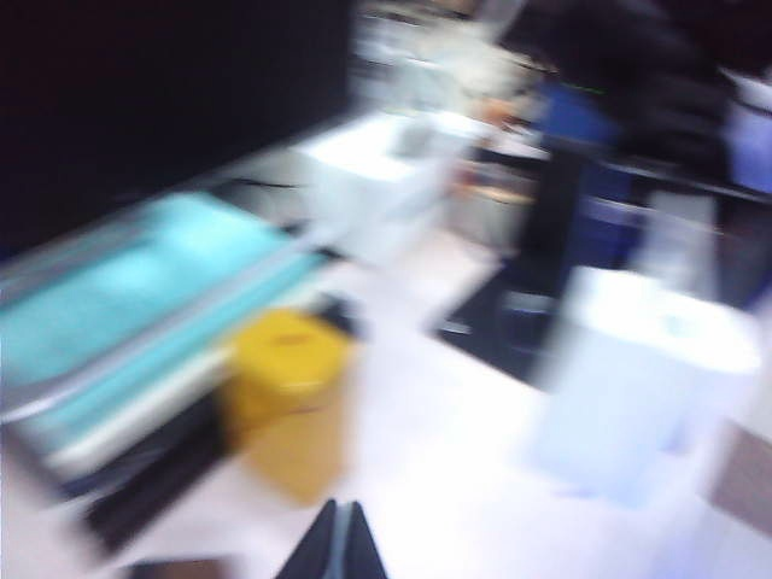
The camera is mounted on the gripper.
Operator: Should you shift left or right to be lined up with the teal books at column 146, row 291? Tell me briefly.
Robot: The answer is left.
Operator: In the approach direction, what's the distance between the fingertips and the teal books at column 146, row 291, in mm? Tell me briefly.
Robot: 339 millimetres in the pointing direction.
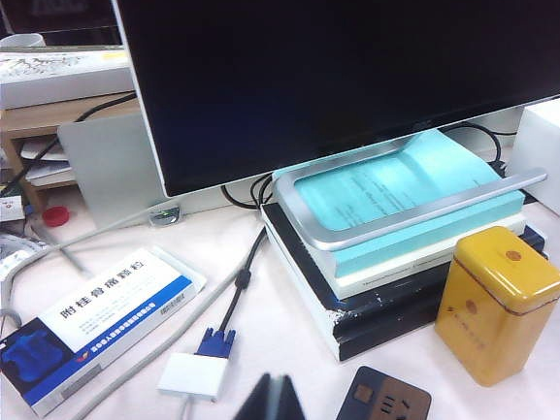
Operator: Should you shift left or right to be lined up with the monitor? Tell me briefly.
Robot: The answer is right.
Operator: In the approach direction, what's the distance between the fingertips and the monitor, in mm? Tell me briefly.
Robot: 332 millimetres in the pointing direction.
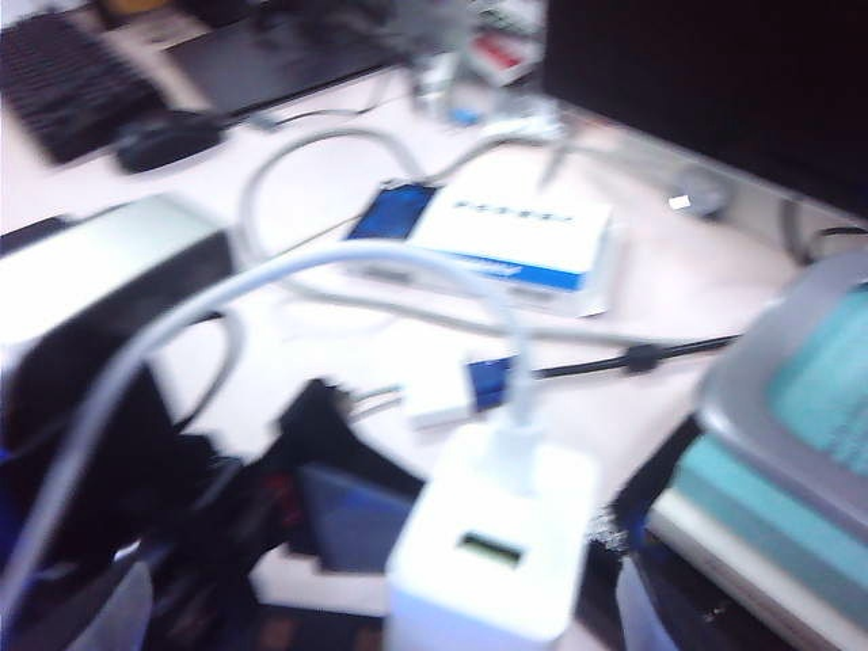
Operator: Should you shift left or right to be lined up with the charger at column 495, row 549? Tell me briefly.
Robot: The answer is right.
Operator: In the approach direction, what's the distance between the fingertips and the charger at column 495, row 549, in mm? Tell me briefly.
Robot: 15 millimetres in the pointing direction.
